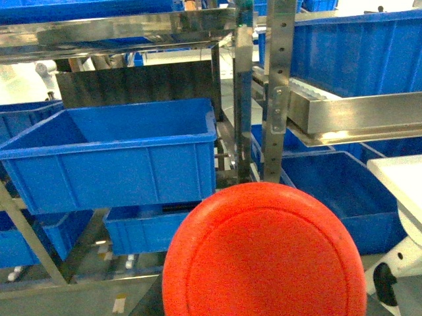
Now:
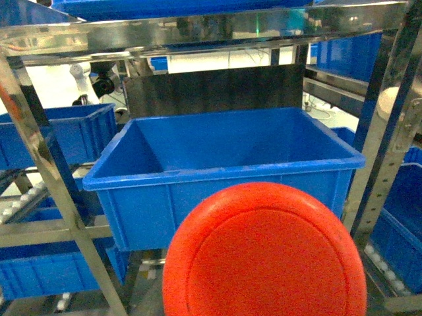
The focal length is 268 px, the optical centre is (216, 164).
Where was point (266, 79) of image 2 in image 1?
[179, 75]
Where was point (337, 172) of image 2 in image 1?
[193, 145]
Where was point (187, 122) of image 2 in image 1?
[112, 112]
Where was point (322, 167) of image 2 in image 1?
[176, 140]
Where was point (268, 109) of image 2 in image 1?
[181, 100]
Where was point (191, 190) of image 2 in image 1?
[77, 160]
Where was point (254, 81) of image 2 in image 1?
[168, 76]
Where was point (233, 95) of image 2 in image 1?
[151, 88]
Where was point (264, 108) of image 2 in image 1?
[179, 99]
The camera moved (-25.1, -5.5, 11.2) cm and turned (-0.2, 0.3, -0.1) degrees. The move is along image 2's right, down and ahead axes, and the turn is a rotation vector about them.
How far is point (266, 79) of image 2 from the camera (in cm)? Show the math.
Same point in image 1: (179, 75)
Lens distortion: small
Without the rotation = (179, 75) rotated by (0.2, -0.3, 0.1) degrees = (178, 74)
Disparity in x = 178 - 266 = -88 px
Pixels from centre = 178 - 216 = -38 px
Depth = (focal length · move right - pixels from centre · move ahead) / disparity = (268 · (-25.1) - (-38) · 11.2) / (-88) = (-6726.8 - (-425.6)) / (-88) = -6301.2 / (-88) = 71.6 cm
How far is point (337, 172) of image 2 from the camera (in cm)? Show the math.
Same point in image 1: (193, 145)
Lens distortion: small
Without the rotation = (193, 145) rotated by (0.2, -0.3, 0.1) degrees = (192, 144)
Disparity in x = 192 - 337 = -145 px
Pixels from centre = 192 - 216 = -24 px
Depth = (focal length · move right - pixels from centre · move ahead) / disparity = (268 · (-25.1) - (-24) · 11.2) / (-145) = (-6726.8 - (-268.8)) / (-145) = -6458 / (-145) = 44.5 cm
